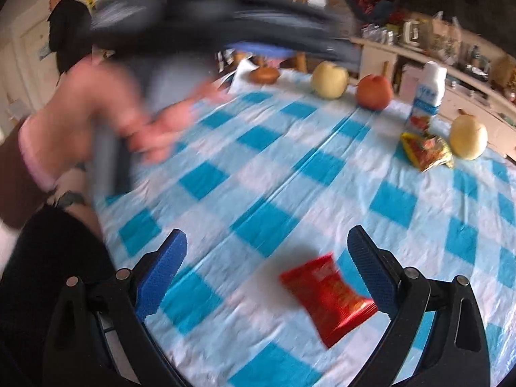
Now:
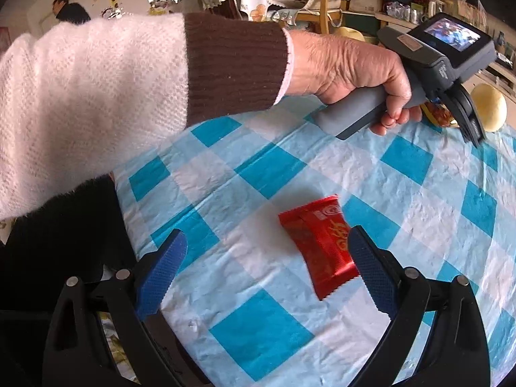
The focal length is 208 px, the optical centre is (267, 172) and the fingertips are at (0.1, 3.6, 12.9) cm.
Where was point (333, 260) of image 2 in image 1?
[335, 314]
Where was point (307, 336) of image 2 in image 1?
[317, 374]
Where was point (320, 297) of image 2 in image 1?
[327, 346]
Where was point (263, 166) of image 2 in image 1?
[257, 223]
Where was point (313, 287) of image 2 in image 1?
[319, 337]
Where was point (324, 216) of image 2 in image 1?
[323, 276]
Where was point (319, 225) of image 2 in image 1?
[319, 283]
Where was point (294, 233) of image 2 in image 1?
[296, 291]
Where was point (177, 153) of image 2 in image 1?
[166, 206]
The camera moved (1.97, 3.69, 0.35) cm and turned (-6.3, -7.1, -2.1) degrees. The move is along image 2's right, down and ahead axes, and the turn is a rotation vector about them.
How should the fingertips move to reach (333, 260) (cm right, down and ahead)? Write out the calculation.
Match in image 1: (335, 314)
Lens distortion: too large to triangulate
Estimated depth ≈ 12.1 cm
Right of the camera ≈ 4.3 cm
Down from the camera ≈ 5.7 cm
From the fingertips = (right, down, depth) - fingertips = (4.3, 5.7, 12.1) - (0.1, 3.6, 12.9) = (4.2, 2.1, -0.8) cm
If I closed now, would that point be between the fingertips? maybe
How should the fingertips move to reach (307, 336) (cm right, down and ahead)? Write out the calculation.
Match in image 1: (317, 374)
Lens distortion: too large to triangulate
Estimated depth ≈ 11.1 cm
Right of the camera ≈ 2.8 cm
Down from the camera ≈ 11.5 cm
From the fingertips = (right, down, depth) - fingertips = (2.8, 11.5, 11.1) - (0.1, 3.6, 12.9) = (2.7, 7.9, -1.8) cm
If I closed now, would that point be between the fingertips? no
